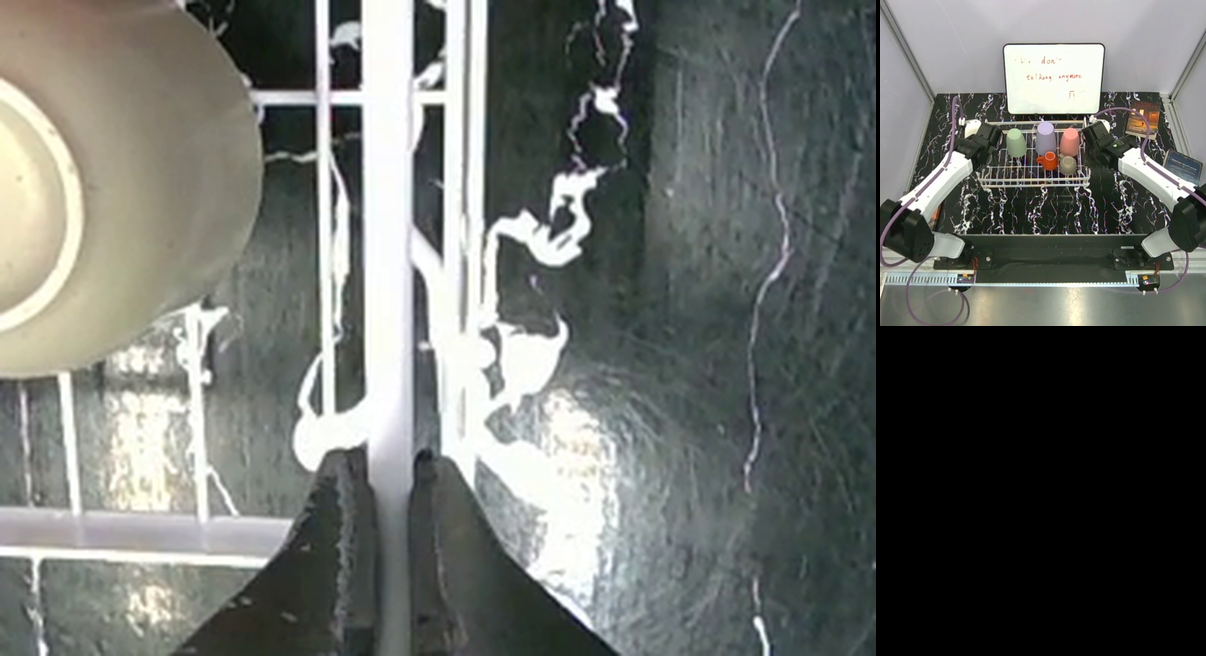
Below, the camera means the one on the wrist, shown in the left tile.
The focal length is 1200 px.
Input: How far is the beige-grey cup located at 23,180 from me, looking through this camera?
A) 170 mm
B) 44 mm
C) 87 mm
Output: A)
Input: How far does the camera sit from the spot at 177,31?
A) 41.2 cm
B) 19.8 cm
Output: B)
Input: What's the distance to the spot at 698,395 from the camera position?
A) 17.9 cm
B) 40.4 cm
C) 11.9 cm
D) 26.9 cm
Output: D)
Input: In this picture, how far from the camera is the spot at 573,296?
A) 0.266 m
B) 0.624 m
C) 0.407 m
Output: A)
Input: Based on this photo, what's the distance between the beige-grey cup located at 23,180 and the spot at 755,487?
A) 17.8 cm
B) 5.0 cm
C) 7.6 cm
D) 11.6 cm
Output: A)
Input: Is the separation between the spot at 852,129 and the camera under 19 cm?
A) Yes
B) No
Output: B)
